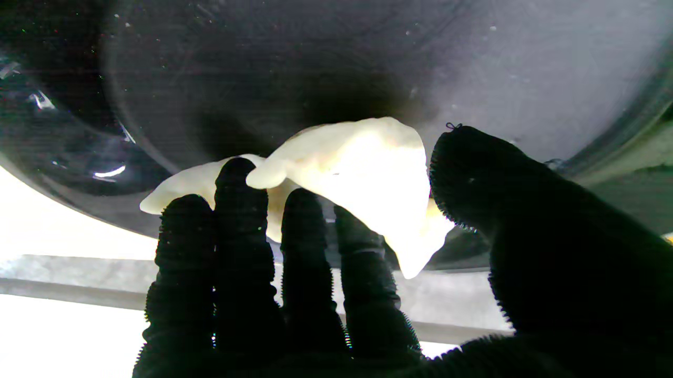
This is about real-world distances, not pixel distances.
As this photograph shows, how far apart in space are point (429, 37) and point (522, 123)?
5.3 cm

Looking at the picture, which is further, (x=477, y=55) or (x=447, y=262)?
(x=447, y=262)

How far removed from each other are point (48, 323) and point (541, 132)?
576 millimetres

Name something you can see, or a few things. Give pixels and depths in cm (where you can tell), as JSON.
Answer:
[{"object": "pale dumpling", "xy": [363, 178]}, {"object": "plate", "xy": [263, 69], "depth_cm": 8.4}]

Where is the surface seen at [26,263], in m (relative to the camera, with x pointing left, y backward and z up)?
(0.459, -0.430, -0.112)

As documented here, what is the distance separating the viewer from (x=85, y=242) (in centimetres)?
34.2

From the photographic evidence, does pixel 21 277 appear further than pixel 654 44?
Yes

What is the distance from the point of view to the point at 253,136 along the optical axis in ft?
0.38

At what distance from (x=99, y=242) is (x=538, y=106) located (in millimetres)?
429

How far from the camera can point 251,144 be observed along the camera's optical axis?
0.395ft

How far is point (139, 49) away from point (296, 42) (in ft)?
0.14

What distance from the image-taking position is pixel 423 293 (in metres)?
0.40

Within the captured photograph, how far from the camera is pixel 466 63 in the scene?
0.08m

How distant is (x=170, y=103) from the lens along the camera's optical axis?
98 mm

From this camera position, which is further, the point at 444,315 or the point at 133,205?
the point at 444,315

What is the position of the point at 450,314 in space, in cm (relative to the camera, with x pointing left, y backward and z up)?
(-16.7, -38.6, -16.6)

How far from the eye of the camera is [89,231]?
0.958ft

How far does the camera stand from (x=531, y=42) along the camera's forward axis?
72 mm
